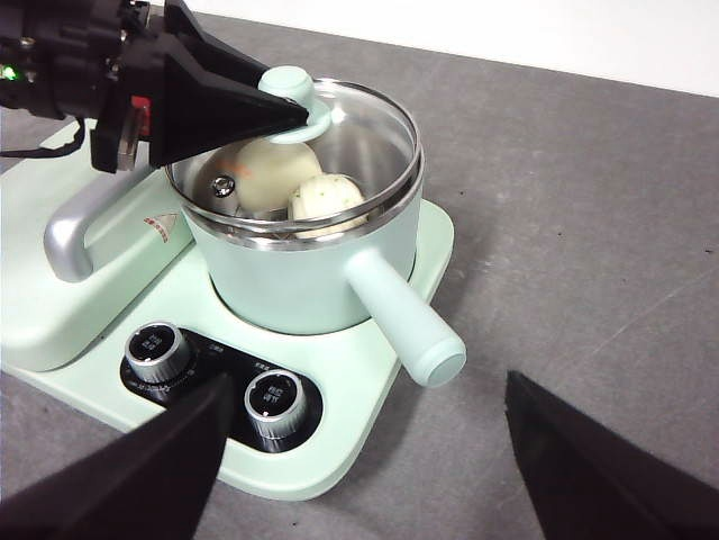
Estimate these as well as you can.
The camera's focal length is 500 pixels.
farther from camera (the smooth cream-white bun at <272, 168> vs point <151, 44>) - the smooth cream-white bun at <272, 168>
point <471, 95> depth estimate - 648 mm
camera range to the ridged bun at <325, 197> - 326 mm
